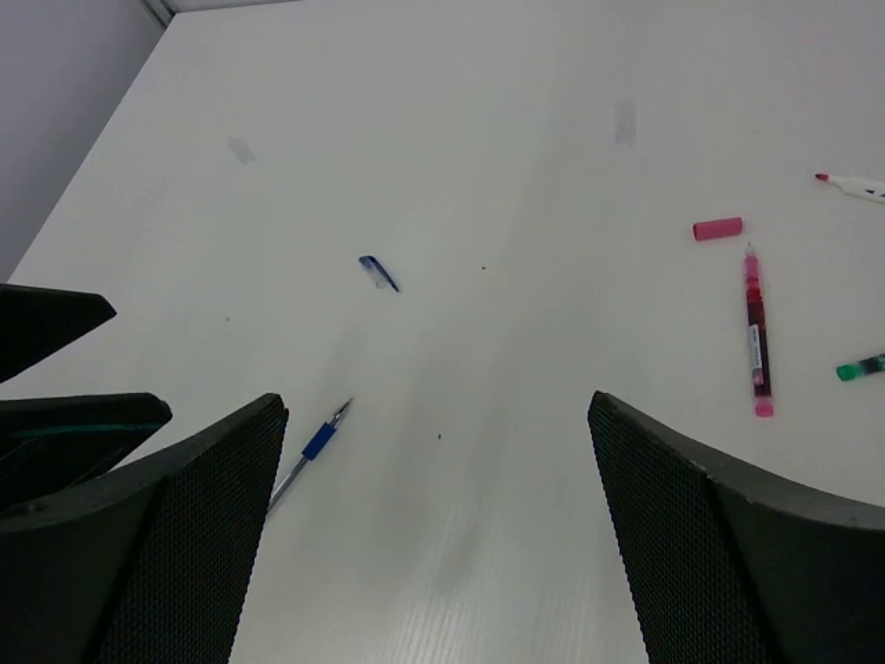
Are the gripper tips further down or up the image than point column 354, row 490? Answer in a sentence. In the image, the gripper tips appear further up.
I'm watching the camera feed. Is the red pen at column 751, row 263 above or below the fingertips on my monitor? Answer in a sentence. The red pen at column 751, row 263 appears above the fingertips in the picture.
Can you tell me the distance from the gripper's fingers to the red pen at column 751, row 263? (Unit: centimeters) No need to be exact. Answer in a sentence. The straight-line distance between the gripper tips and the red pen at column 751, row 263 is 31 cm.
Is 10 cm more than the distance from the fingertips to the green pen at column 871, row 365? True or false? false
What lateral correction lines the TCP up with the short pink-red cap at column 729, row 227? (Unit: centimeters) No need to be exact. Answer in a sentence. Taken left-right from the claw, the short pink-red cap at column 729, row 227 is located 21 cm to the right.
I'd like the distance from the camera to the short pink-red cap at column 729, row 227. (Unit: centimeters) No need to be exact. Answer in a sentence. The distance between the lens and the short pink-red cap at column 729, row 227 is 38 cm.
